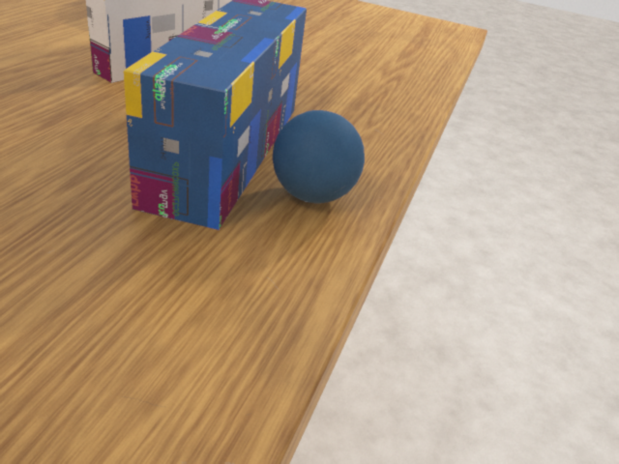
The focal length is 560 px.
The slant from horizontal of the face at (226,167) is 90°.
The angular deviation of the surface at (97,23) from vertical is 0°.
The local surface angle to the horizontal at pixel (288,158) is 75°.
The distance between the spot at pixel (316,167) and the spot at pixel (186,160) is 9 centimetres.
